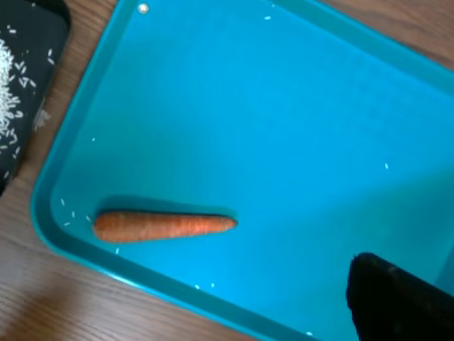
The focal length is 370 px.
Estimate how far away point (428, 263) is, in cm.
37.1
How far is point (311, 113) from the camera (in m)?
0.351
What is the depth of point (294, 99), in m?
0.349
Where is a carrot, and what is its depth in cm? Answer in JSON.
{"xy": [162, 225], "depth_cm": 33.1}
